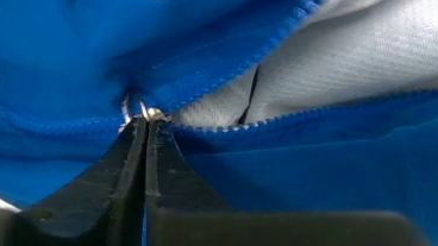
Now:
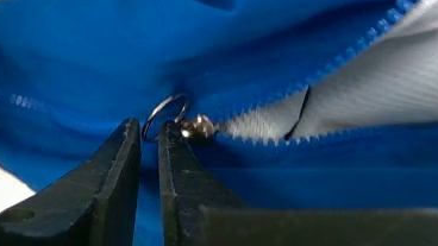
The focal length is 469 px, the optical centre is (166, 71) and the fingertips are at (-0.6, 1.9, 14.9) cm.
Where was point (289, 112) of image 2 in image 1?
[238, 97]
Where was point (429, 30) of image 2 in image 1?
[358, 9]
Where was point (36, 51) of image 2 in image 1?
out of view
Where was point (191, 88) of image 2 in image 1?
[140, 81]
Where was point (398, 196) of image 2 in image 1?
[341, 169]
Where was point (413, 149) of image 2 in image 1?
[353, 123]
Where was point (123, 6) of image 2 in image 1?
[68, 7]
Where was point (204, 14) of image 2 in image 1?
[142, 9]
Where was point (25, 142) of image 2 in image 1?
out of view
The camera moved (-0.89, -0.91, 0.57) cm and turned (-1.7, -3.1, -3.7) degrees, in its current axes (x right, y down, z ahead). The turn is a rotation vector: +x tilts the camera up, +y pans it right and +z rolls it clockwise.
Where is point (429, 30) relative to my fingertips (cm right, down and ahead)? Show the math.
Same point in image 1: (358, 9)
Lens distortion: small
Without the rotation = (358, 9) rotated by (1.7, 3.1, 3.7) degrees = (393, 7)
Parallax in x = 393 - 429 = -36 px
Pixels from centre = 393 - 166 = 227 px
Depth = (focal length * move right - pixels from centre * move ahead) / parallax = (469 * (-0.89) - 227 * 0.57) / (-36) = (-417.41 - 129.39) / (-36) = -546.8 / (-36) = 15.2 cm
Right of the camera = (x - centre x) * depth / focal length = (429 - 166) * 15.2 / 469 = 8.5 cm
Down from the camera = (y - centre y) * depth / focal length = (30 - 71) * 15.2 / 469 = -1.3 cm
Offset = (right, down, depth) - fingertips = (8.5, -1.3, 15.2) - (-0.6, 1.9, 14.9) = (9.1, -3.2, 0.3) cm
Between the fingers? no
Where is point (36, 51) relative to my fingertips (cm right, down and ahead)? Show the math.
Same point in image 1: out of view, so can't triangulate
Depth by eye ≈ 17.6 cm
Right of the camera = (x - centre x) * depth / focal length = (36 - 166) * 17.6 / 469 = -4.9 cm
Down from the camera = (y - centre y) * depth / focal length = (51 - 71) * 17.6 / 469 = -0.8 cm
Offset = (right, down, depth) - fingertips = (-4.9, -0.8, 17.6) - (-0.6, 1.9, 14.9) = (-4.3, -2.7, 2.7) cm
Between the fingers? no
